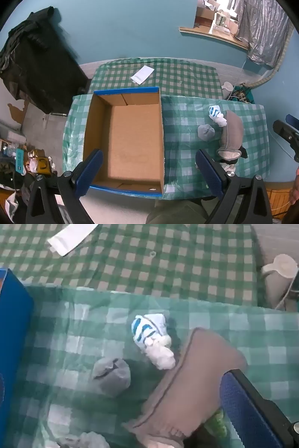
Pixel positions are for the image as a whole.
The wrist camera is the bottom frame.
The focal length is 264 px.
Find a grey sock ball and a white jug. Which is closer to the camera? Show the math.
Grey sock ball: at (111, 374), depth: about 35.9 cm
White jug: at (282, 269), depth: about 91.4 cm
Compare the depths: 35.9 < 91.4
Closer: grey sock ball
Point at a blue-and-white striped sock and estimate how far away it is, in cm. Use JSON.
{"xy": [150, 331], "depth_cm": 37.8}
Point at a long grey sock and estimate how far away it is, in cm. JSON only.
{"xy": [185, 384], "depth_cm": 32.9}
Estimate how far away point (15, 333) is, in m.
0.41
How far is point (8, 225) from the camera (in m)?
1.09
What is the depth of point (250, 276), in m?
0.79
